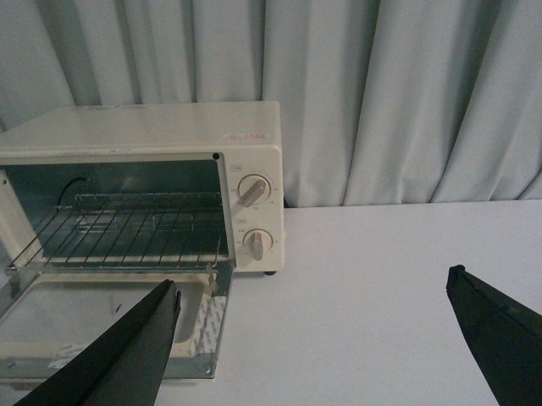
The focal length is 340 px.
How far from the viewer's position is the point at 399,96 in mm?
505

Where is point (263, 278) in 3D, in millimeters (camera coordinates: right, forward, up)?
(-10, 469, -100)

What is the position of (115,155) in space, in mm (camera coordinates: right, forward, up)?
(-167, 359, 56)

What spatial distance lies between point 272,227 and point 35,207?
0.319 meters

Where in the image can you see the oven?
(169, 135)

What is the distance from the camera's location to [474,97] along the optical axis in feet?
1.667

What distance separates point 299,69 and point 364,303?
337mm

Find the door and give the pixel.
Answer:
(102,326)

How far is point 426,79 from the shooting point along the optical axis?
1.620ft

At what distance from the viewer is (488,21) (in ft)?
1.541

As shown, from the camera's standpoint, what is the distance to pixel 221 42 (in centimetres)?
47.0

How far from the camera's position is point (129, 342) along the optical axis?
7.3cm

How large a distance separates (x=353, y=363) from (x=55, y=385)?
1.148 ft

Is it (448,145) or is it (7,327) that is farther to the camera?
(448,145)

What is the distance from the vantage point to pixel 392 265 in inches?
19.57

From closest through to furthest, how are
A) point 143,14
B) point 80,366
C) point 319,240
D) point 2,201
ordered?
point 80,366, point 2,201, point 143,14, point 319,240

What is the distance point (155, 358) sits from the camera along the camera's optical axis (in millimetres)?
84

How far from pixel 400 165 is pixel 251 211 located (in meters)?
0.313

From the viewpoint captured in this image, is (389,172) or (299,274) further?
(389,172)
